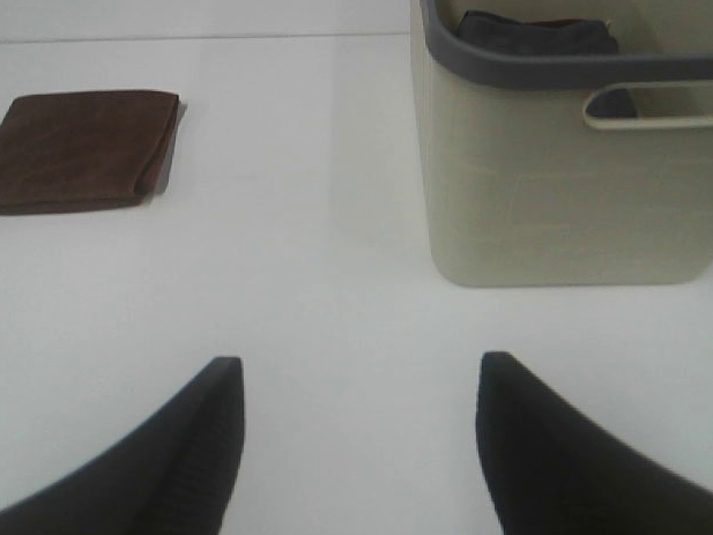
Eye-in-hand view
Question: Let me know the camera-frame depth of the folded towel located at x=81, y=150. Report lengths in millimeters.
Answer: 550 mm from the camera.

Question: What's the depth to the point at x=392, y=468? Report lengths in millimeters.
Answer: 381 mm.

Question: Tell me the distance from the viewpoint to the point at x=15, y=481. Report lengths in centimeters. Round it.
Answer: The depth is 38 cm.

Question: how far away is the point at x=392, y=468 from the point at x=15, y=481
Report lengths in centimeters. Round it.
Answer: That's roughly 24 cm.

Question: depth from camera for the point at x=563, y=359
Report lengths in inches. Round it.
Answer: It's 17 in away.

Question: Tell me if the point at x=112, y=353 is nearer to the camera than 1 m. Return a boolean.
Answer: True

